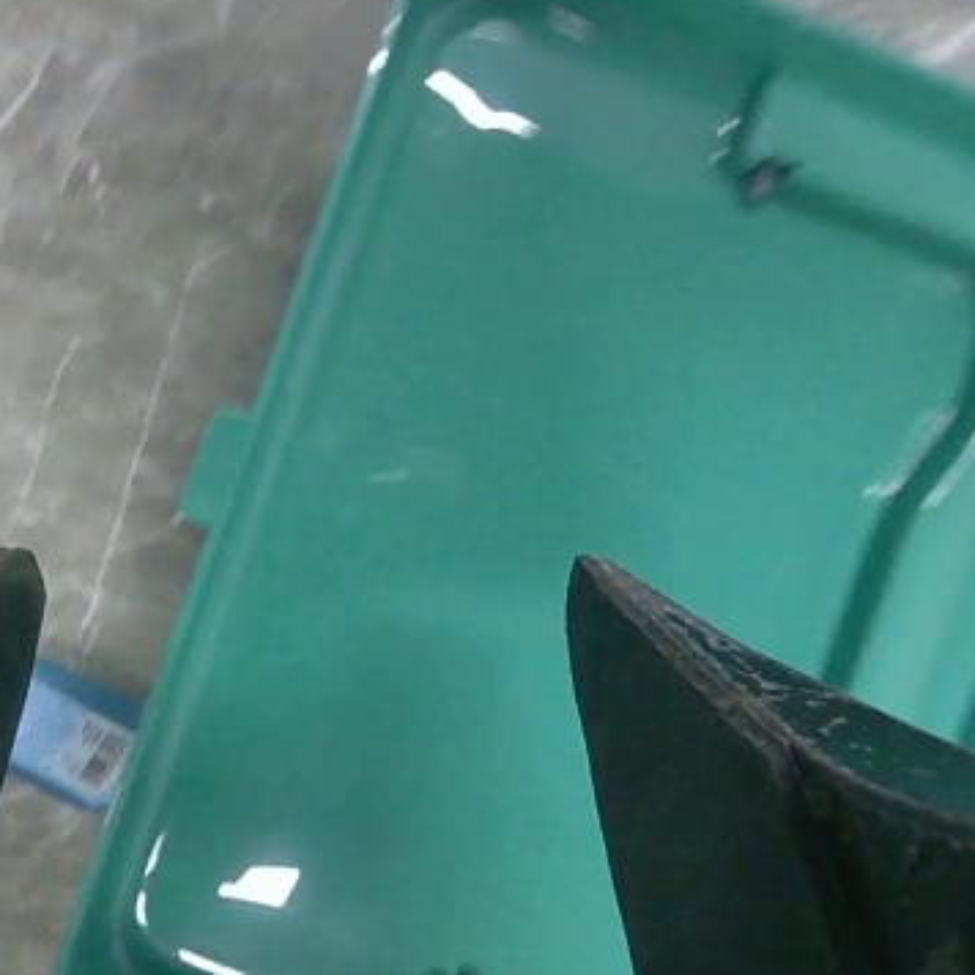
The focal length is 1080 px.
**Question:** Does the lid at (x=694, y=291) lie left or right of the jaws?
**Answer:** Right.

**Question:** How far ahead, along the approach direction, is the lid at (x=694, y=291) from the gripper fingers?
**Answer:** 7.5 centimeters.

